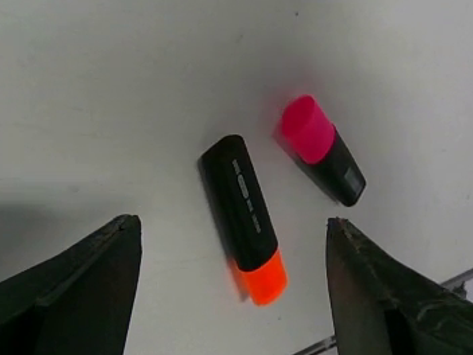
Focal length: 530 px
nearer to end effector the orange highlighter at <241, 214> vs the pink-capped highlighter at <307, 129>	The orange highlighter
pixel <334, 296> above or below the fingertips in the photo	Below
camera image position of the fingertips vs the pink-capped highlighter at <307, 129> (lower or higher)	Lower
